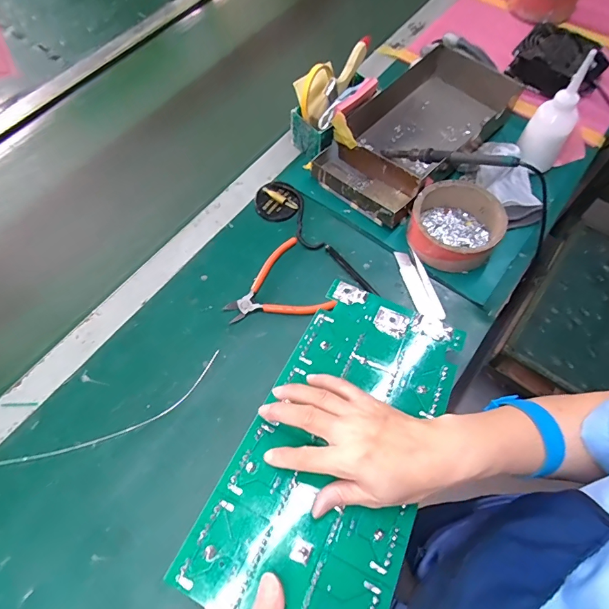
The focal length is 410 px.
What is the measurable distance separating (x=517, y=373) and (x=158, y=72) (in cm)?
115.6

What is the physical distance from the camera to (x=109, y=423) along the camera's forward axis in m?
0.498

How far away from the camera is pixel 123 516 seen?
450 millimetres

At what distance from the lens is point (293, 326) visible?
1.749 feet

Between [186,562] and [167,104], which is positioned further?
[167,104]

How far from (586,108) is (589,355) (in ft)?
2.158

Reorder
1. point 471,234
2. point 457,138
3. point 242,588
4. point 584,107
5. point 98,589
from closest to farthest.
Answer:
point 242,588, point 98,589, point 471,234, point 457,138, point 584,107

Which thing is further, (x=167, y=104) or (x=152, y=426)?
(x=167, y=104)

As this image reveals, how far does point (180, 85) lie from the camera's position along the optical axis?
83.4 centimetres

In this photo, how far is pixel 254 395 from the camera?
1.665 ft

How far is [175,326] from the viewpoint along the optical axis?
0.551 m

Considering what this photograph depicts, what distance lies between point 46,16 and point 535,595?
1.192m

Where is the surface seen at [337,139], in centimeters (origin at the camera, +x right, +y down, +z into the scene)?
(4.9, -25.0, 61.7)

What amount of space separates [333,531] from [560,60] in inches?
32.96

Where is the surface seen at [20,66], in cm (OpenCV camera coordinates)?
(-55.4, -46.6, 79.8)

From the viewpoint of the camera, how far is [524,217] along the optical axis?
1.972 ft

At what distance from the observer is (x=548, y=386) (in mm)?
1131

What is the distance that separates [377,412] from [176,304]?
355 mm

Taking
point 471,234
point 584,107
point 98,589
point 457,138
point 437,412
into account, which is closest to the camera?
point 437,412

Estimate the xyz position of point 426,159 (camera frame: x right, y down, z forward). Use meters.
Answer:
(0.179, -0.213, 0.597)

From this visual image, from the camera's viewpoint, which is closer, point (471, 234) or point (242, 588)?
point (242, 588)

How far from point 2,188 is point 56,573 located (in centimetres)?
60.6

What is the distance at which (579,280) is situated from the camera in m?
1.227
